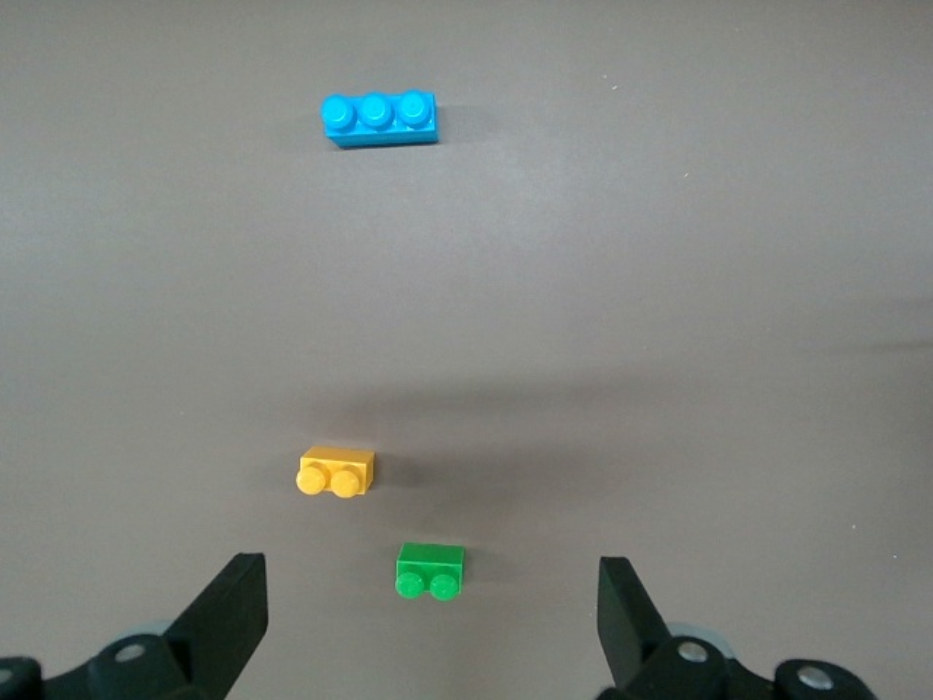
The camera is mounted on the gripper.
**Question:** Is the yellow block left or right of the gripper, and by how much? In cm, please.
**Answer:** left: 11.1

**Question:** How far up or down in the gripper frame must the TCP shift to be aligned with the blue three-stud brick near <371, 120>? In cm, please.
**Answer:** up: 22.8

**Question:** left or right to line up w/ the small green brick near <426, 568>?
**Answer:** left

**Question:** i need the depth for the blue three-stud brick near <371, 120>
In cm, please. Number only.
**Answer:** 46.0

**Question:** What's the forward offset of the yellow block from the fingertips along the tool axis? In cm, please. Number only.
**Answer:** 34.7

**Question:** How far is the small green brick near <426, 568> beyond where the jaws currently end, along the gripper axis? In cm, please. Number only.
**Answer:** 35.5

